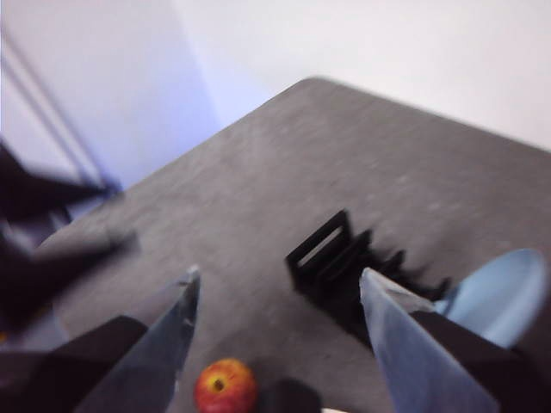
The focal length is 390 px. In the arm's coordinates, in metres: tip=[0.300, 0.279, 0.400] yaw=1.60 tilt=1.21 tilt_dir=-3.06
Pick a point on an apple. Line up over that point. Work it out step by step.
Apple: pixel (226, 387)
Spot straight below the gripper: below the image
Offset right in the image: about -0.102 m
Offset up in the image: about 0.104 m
Image right, in the arm's axes = (cos(yaw), sin(yaw)) = (cos(1.60), sin(1.60)) = (-0.029, 1.000)
Image up, in the arm's axes = (-sin(yaw), cos(yaw)) = (-1.000, -0.029)
Move = offset right * image right + offset up * image up = -0.102 * (-0.029, 1.000) + 0.104 * (-1.000, -0.029) = (-0.101, -0.105) m
New position = tip + move = (0.300, 0.279) + (-0.101, -0.105) = (0.199, 0.174) m
Length of the move = sqrt((-0.101)^2 + (-0.105)^2) = 0.146 m
Lined up already (within 0.02 m)? 0.146 >= 0.02, so no
